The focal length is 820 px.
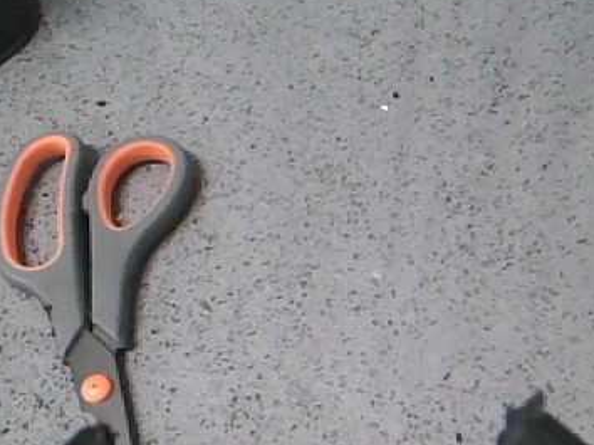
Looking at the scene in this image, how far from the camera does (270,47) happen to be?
1.241ft

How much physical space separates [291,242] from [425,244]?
0.050 m

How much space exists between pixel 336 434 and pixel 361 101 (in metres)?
0.149

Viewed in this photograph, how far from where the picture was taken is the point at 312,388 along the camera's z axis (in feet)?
0.880

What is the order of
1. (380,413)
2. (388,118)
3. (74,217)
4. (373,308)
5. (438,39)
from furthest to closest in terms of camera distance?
(438,39)
(388,118)
(74,217)
(373,308)
(380,413)

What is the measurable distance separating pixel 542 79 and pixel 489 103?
0.025m

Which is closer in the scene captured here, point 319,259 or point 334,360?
point 334,360

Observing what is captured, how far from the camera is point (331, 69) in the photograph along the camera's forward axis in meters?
0.363

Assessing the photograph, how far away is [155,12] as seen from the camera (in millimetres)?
407

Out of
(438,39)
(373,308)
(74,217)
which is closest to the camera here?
(373,308)

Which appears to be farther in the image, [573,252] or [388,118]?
[388,118]

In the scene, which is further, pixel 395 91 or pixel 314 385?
pixel 395 91

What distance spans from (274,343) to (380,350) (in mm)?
37

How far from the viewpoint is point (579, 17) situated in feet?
1.179

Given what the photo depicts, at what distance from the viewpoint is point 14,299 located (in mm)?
310

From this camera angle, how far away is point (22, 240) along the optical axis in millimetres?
328

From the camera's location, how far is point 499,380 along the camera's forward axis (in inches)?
10.23

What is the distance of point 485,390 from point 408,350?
2.8 centimetres

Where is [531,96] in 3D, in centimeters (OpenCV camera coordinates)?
(9.5, -5.1, 33.5)

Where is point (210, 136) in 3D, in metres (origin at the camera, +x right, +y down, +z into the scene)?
(-0.036, -0.036, 0.348)

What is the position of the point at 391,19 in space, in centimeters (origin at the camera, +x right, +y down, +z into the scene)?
(4.3, -9.2, 37.8)

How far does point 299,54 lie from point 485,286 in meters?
0.148

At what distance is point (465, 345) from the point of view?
0.270m
